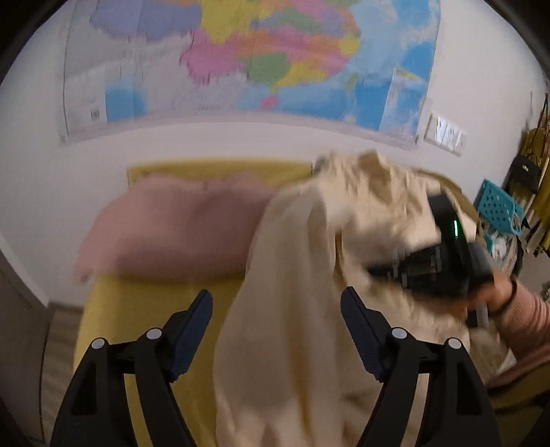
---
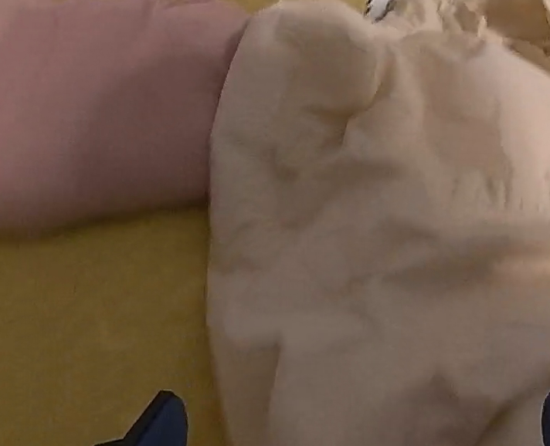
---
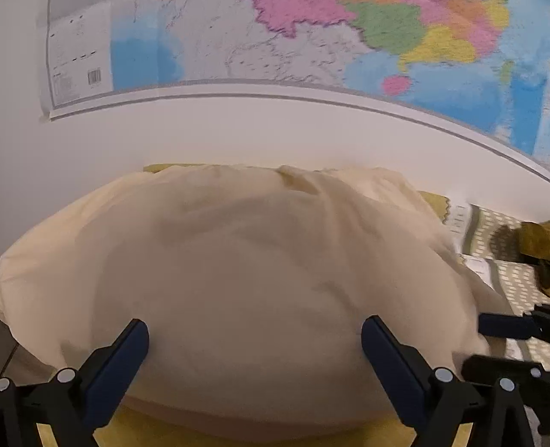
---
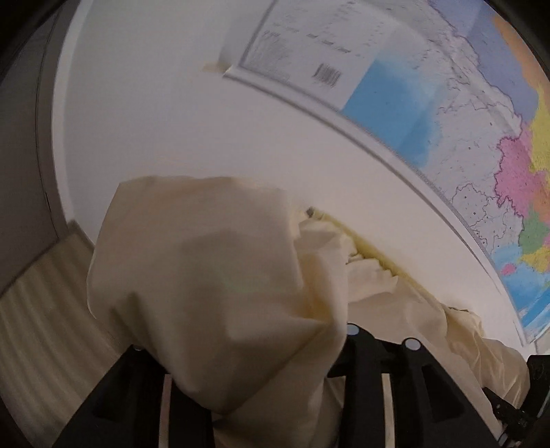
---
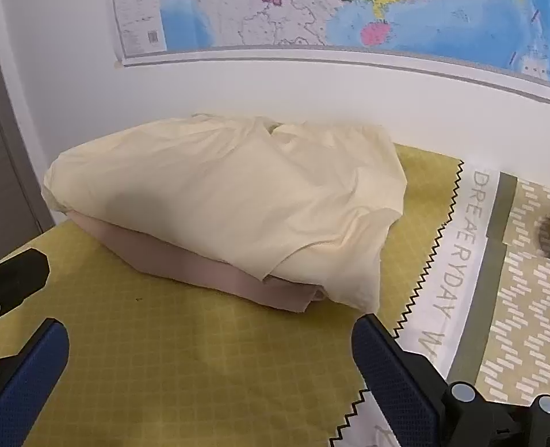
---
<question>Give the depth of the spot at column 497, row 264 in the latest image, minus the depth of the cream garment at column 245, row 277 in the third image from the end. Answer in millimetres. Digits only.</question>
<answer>140</answer>
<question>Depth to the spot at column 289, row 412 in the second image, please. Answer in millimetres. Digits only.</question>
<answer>128</answer>
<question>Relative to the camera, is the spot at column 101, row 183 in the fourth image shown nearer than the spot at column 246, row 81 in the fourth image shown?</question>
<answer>no</answer>
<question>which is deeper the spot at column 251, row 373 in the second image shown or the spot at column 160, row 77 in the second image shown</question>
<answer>spot at column 160, row 77 in the second image shown</answer>
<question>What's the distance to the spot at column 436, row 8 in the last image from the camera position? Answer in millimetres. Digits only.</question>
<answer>290</answer>
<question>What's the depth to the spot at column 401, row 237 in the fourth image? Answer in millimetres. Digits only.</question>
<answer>242</answer>
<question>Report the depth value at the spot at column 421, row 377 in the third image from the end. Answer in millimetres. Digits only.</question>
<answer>63</answer>
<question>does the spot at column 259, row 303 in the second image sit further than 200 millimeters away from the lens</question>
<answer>no</answer>
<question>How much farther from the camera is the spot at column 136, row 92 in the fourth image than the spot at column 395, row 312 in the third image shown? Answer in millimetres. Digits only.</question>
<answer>148</answer>
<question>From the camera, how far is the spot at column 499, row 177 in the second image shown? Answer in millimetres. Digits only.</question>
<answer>207</answer>
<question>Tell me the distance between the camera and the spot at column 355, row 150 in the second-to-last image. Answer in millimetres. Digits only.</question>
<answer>213</answer>
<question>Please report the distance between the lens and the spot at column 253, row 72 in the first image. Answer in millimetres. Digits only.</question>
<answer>312</answer>
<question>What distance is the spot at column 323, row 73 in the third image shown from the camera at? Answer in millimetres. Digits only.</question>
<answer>260</answer>
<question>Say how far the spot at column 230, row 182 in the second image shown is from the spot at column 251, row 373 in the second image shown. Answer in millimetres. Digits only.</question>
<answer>88</answer>
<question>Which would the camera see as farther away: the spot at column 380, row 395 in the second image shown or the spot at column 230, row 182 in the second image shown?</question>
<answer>spot at column 230, row 182 in the second image shown</answer>
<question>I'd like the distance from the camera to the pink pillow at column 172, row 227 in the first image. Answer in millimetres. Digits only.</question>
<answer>258</answer>
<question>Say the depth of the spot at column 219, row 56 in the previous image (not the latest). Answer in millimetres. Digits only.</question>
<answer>199</answer>
